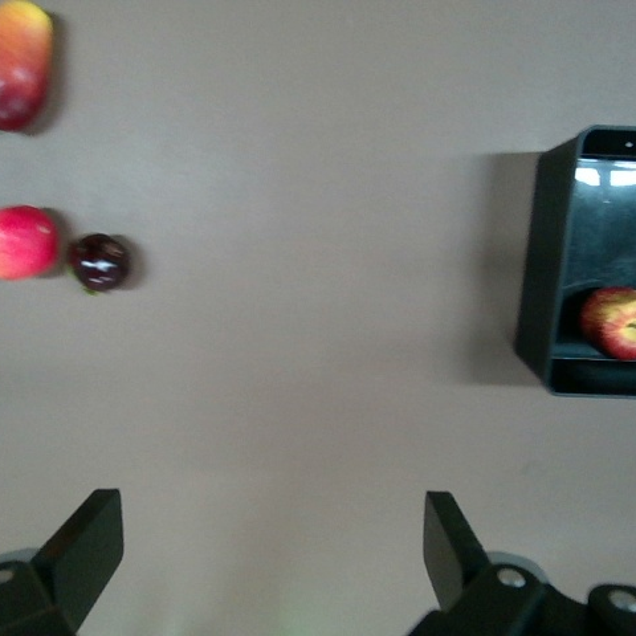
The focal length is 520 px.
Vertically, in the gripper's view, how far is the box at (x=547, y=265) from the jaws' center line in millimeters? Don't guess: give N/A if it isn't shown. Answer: To line the gripper up with the box at (x=547, y=265) in its own frame, it must move 89 mm up.
